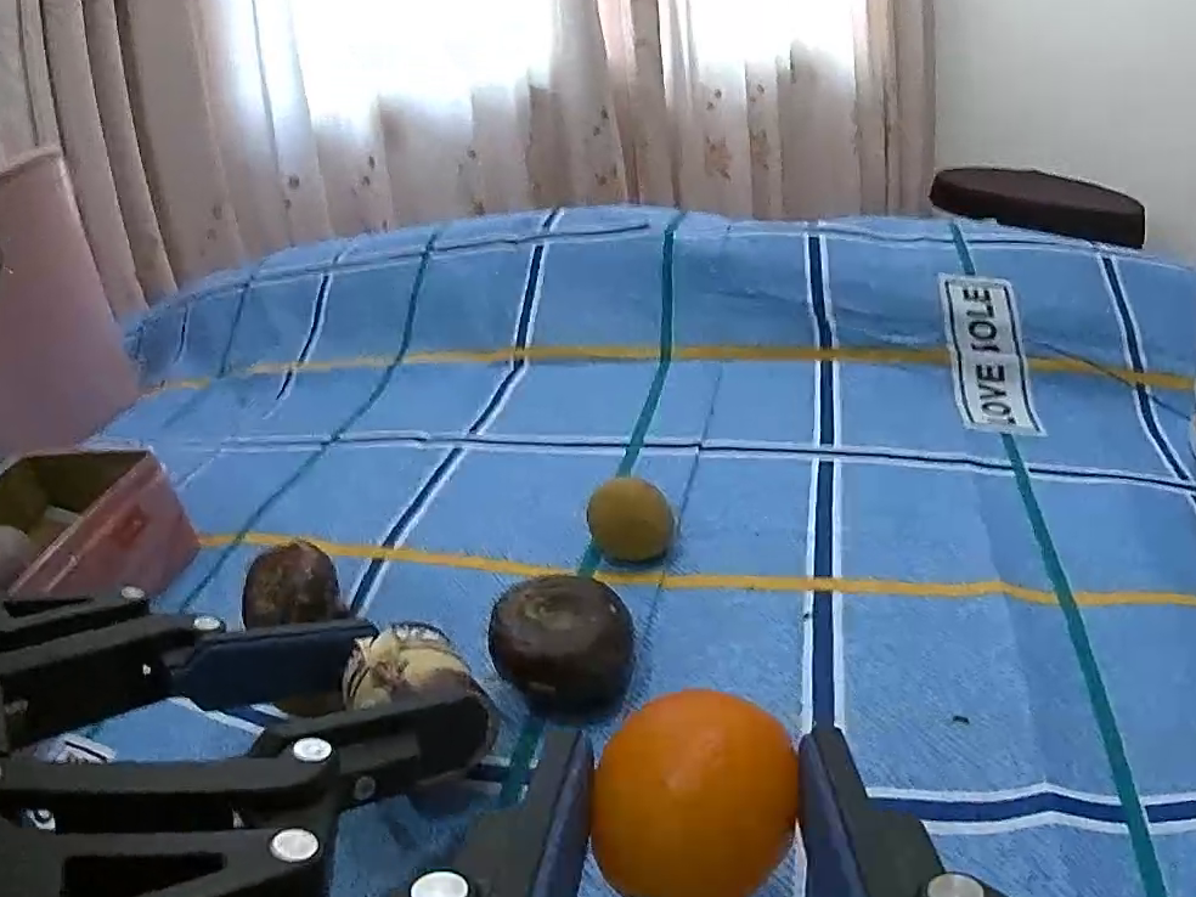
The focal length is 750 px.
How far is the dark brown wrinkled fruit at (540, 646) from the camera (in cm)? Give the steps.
Actual size ≈ 3.7 cm
Edge pixels: (489, 646), (633, 646)
Size in the image = 633 - 489 = 144 px
Depth = focal length · actual size / size in the image = 750 · 3.7 / 144 = 19.3 cm
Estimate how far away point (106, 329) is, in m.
0.40
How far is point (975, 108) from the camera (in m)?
1.97
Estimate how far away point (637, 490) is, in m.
0.24
